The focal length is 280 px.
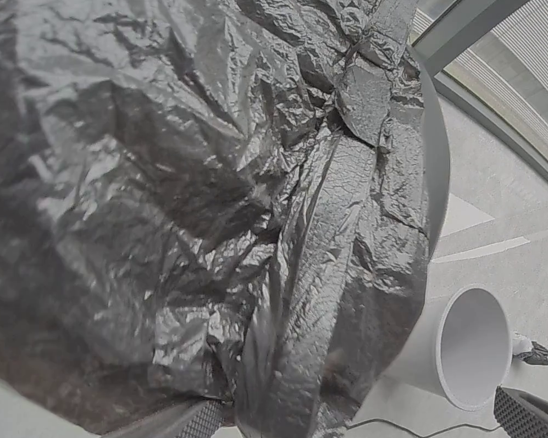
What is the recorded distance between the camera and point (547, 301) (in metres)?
0.829

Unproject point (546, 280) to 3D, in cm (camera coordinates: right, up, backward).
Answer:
(118.6, -25.1, -86.1)

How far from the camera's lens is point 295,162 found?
0.370ft

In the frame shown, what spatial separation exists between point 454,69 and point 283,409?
4.235 ft

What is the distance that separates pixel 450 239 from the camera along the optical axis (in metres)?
0.745

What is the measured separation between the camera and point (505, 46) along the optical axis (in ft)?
2.420

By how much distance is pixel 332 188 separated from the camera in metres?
0.114

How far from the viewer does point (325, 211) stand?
0.359 ft

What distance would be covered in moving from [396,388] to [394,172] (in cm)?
65.6

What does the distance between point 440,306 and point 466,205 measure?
1.953 feet

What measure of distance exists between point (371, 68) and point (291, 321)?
14.0 cm

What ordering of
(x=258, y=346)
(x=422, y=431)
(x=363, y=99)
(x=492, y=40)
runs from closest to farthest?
1. (x=258, y=346)
2. (x=363, y=99)
3. (x=422, y=431)
4. (x=492, y=40)

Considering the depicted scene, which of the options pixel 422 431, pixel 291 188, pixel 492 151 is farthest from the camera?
pixel 492 151

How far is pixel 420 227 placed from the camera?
0.414ft

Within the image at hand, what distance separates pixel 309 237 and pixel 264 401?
0.195ft

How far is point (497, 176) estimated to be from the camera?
917mm

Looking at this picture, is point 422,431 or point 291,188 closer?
point 291,188

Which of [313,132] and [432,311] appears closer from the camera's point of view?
[313,132]

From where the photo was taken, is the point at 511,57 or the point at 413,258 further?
the point at 511,57

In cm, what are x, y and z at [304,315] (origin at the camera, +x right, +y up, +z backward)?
(0.9, -3.2, -9.3)

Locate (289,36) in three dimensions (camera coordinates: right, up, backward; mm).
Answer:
(3, 85, -124)

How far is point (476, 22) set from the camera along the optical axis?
59.4 cm

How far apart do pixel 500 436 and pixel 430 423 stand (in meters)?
0.373
